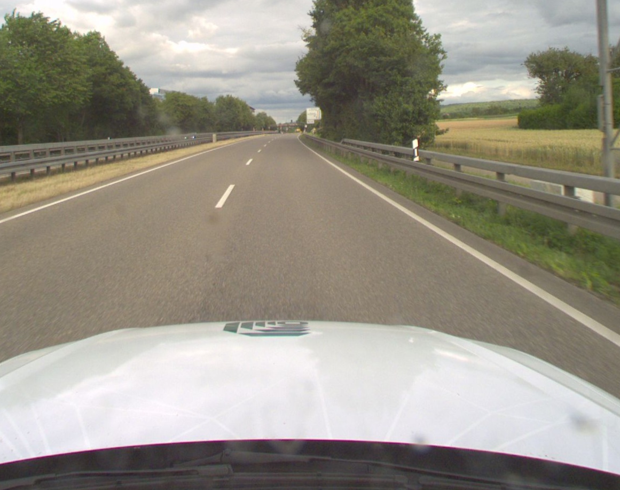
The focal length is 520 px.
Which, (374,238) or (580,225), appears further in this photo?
(374,238)

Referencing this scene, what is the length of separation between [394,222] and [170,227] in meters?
3.51

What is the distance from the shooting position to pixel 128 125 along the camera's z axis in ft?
220

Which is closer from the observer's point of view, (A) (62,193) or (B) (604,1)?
(B) (604,1)

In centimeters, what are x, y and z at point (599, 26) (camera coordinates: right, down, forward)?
(383, -286, 685)

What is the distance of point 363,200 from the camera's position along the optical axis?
35.7ft

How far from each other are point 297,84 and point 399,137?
1159 inches

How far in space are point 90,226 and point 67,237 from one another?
790 millimetres

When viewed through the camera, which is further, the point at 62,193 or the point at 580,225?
the point at 62,193

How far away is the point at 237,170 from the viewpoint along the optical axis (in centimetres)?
1884

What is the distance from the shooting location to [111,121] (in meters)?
59.9

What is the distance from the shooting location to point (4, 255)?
619 cm

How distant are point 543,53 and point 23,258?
7304 cm

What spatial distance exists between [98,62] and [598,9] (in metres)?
51.3

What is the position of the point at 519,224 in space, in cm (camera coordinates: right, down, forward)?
(321, -37, 856)

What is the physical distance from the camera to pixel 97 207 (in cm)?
991

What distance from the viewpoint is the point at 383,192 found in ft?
40.0

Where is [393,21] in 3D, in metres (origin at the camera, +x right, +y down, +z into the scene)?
(4.60, -11.98, 27.13)

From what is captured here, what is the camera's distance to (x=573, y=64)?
6782 cm

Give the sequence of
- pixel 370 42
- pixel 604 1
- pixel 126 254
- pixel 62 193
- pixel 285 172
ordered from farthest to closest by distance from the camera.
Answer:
pixel 370 42
pixel 285 172
pixel 62 193
pixel 604 1
pixel 126 254

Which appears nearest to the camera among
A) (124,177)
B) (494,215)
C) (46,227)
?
(46,227)

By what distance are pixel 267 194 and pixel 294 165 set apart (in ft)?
28.6

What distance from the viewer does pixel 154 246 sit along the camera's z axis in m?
6.77
